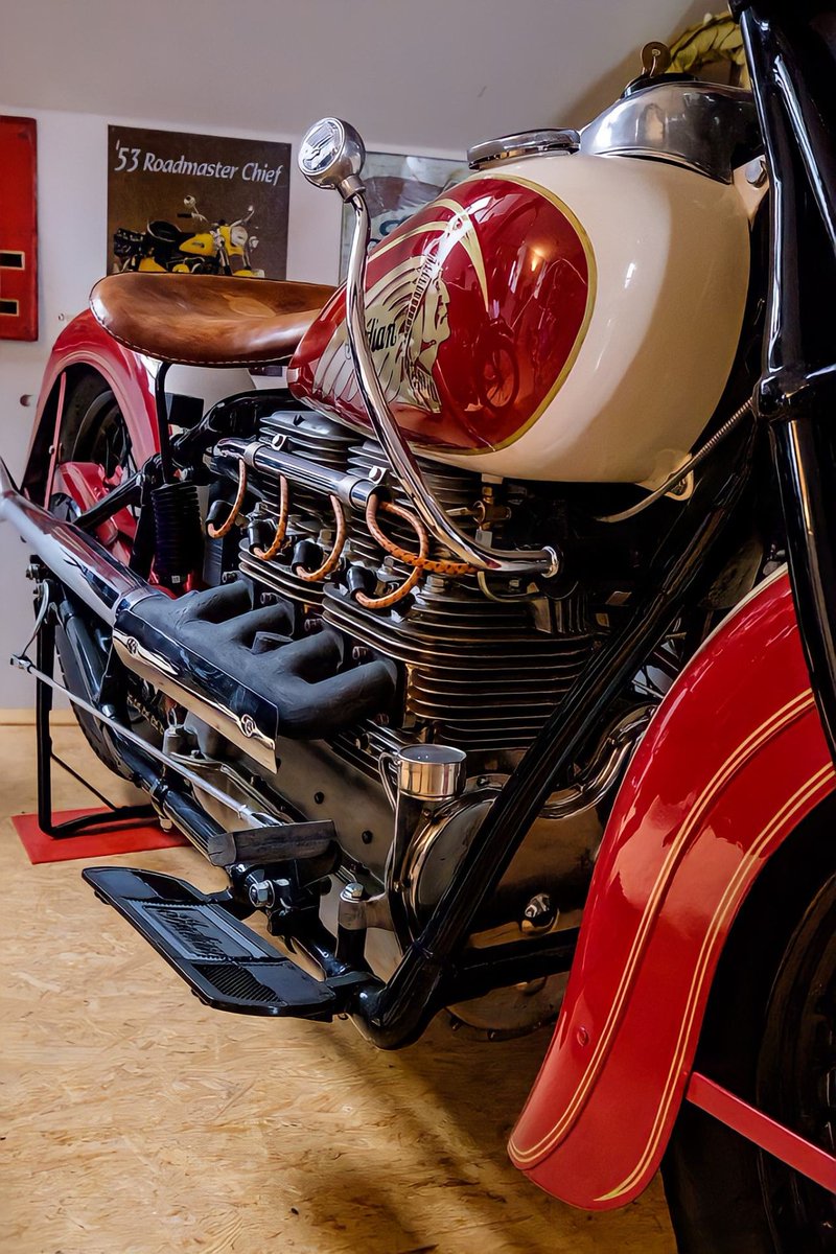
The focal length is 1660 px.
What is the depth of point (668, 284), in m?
1.298
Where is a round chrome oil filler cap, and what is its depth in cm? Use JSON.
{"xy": [521, 146], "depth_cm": 138.0}
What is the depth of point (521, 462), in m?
1.368
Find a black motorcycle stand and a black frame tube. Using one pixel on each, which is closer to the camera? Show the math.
Black motorcycle stand: pixel (50, 757), depth: about 218.4 cm
Black frame tube: pixel (555, 759), depth: about 137.0 cm
Depths: 137.0 < 218.4
Answer: black frame tube
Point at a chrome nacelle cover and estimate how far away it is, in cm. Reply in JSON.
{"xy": [679, 125], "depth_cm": 133.8}
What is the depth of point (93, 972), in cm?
183.9
